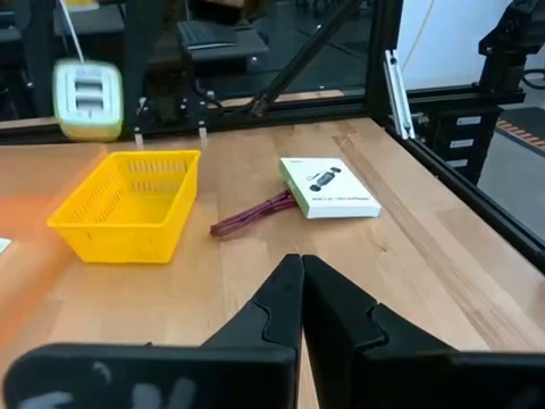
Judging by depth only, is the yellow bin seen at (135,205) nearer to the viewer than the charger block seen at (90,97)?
no

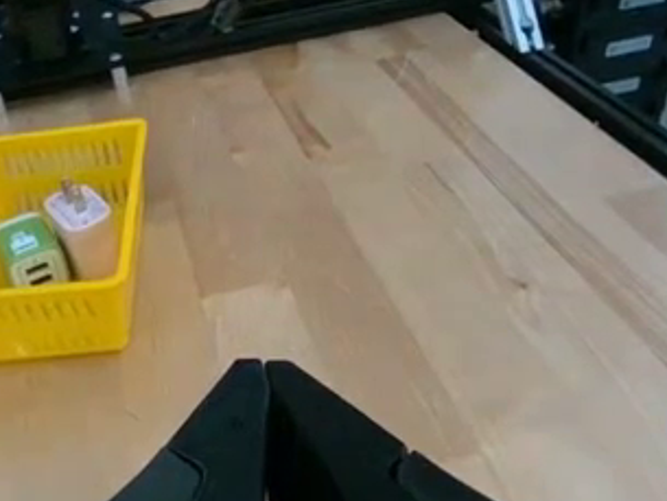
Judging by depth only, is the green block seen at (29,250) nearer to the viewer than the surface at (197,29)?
yes

